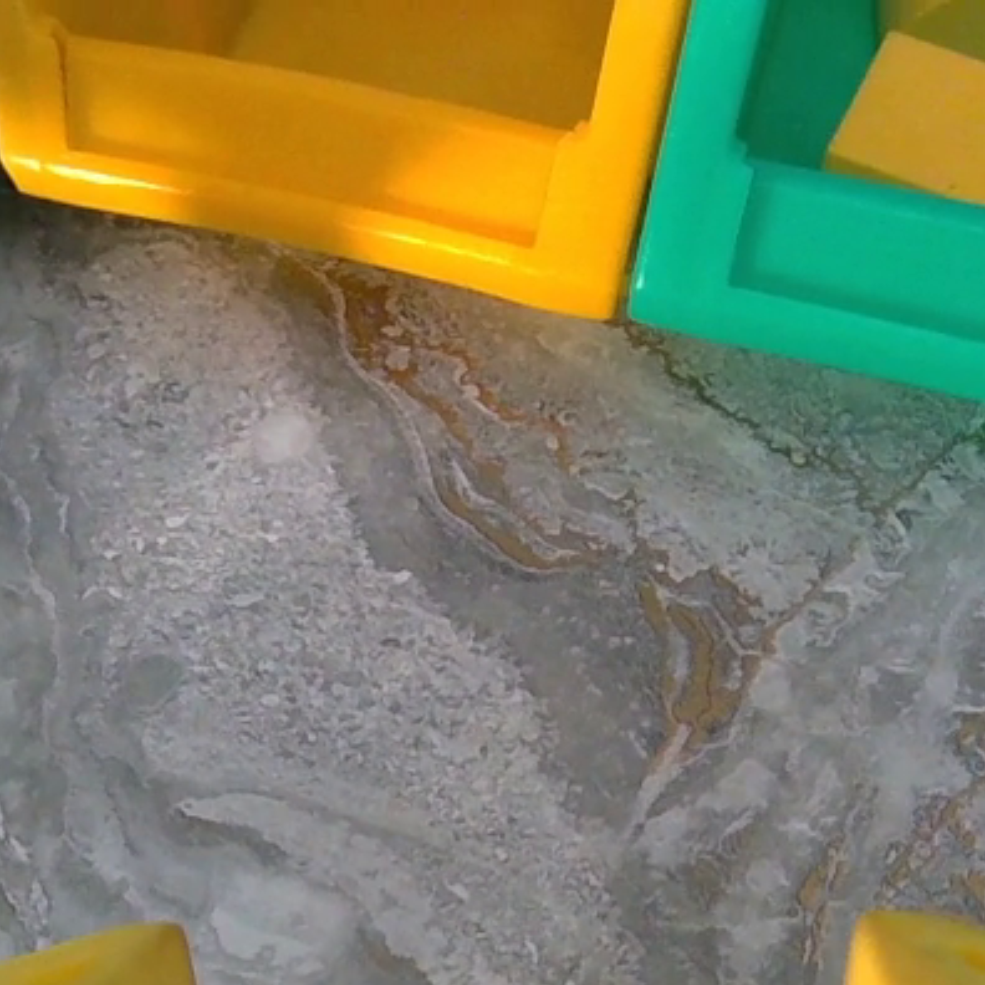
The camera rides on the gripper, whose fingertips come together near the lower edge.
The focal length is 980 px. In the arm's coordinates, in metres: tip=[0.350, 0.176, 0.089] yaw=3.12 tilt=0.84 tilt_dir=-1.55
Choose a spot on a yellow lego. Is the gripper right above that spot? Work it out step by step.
Yellow lego: pixel (941, 123)
Where the gripper would land: (546, 981)
Error right in the picture ≈ 0.075 m
Error up in the picture ≈ 0.137 m
Picture right, in the arm's axes = (cos(yaw), sin(yaw)) = (cos(3.12), sin(3.12)) = (-1.000, 0.022)
Picture up, in the arm's axes = (-sin(yaw), cos(yaw)) = (-0.022, -1.000)
Move = error right * picture right + error up * picture up = 0.075 * (-1.000, 0.022) + 0.137 * (-0.022, -1.000) = (-0.078, -0.135) m
Target = tip + move = (0.350, 0.176) + (-0.078, -0.135) = (0.272, 0.041) m
Distance to move = sqrt((-0.078)^2 + (-0.135)^2) = 0.156 m
Lined up (within 0.02 m)? 0.156 >= 0.02, so no
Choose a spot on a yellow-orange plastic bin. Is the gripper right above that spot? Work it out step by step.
Yellow-orange plastic bin: pixel (466, 143)
Where the gripper would land: (546, 981)
Error right in the picture ≈ -0.007 m
Error up in the picture ≈ 0.129 m
Picture right, in the arm's axes = (cos(yaw), sin(yaw)) = (cos(3.12), sin(3.12)) = (-1.000, 0.022)
Picture up, in the arm's axes = (-sin(yaw), cos(yaw)) = (-0.022, -1.000)
Move = error right * picture right + error up * picture up = -0.007 * (-1.000, 0.022) + 0.129 * (-0.022, -1.000) = (0.004, -0.129) m
Target = tip + move = (0.350, 0.176) + (0.004, -0.129) = (0.354, 0.047) m
Distance to move = sqrt(0.004^2 + (-0.129)^2) = 0.129 m
Lined up (within 0.02 m)? 0.129 >= 0.02, so no
